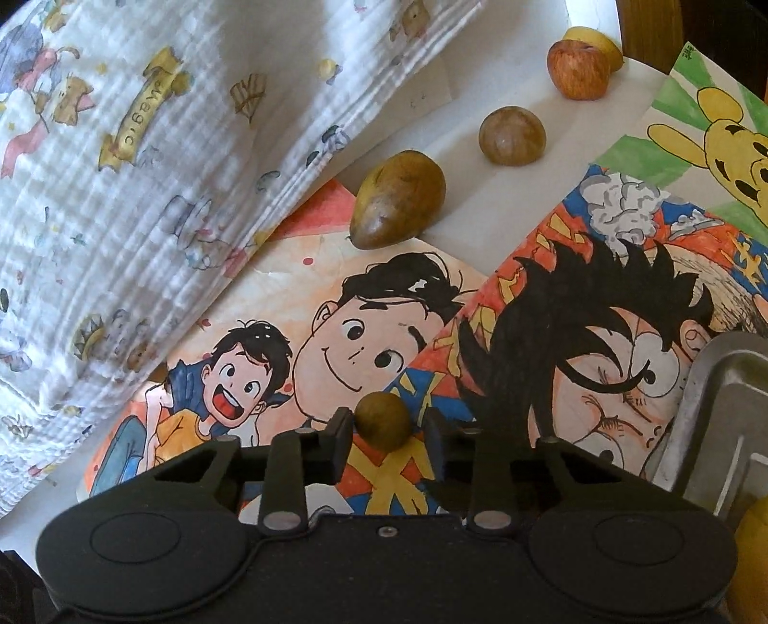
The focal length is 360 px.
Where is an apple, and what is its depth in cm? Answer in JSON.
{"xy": [579, 69], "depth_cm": 21.7}
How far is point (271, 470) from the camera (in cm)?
7.4
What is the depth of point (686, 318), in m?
0.138
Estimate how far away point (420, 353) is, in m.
0.187
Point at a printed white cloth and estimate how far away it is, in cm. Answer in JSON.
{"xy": [143, 168], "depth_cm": 14.5}
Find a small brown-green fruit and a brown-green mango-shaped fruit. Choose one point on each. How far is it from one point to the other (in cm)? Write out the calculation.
Small brown-green fruit: pixel (382, 421), depth ≈ 15.4 cm
Brown-green mango-shaped fruit: pixel (398, 206), depth ≈ 20.2 cm
Offset in the image plane ≈ 11.3 cm
Depth offset = 20.2 − 15.4 = 4.8 cm
Distance = √(offset in the image plane² + depth offset²) = √(11.3² + 4.8²) = 12.3 cm
